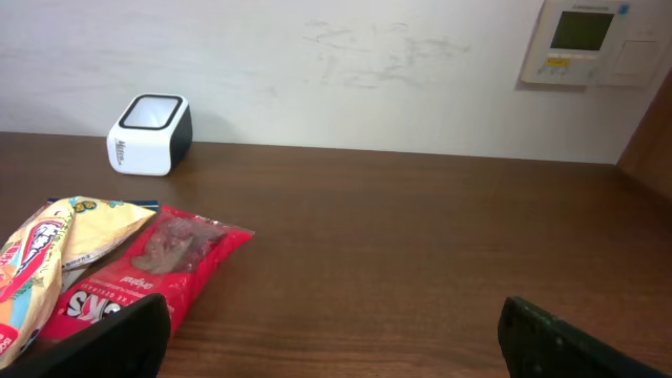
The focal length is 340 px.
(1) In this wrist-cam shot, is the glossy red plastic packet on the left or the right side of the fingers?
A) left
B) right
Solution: A
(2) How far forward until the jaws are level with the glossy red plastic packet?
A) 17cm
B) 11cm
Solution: A
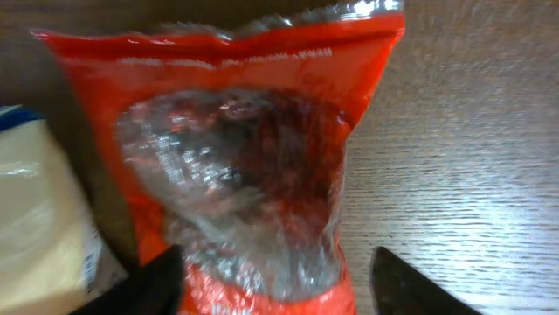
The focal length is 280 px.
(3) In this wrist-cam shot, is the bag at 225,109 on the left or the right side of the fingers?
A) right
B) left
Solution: B
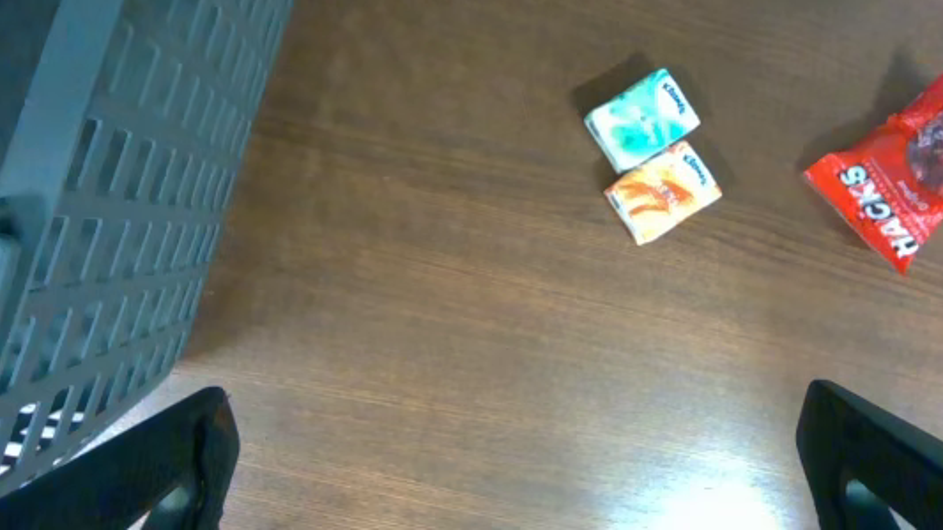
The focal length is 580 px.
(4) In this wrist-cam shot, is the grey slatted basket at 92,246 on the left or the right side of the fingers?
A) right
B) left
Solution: B
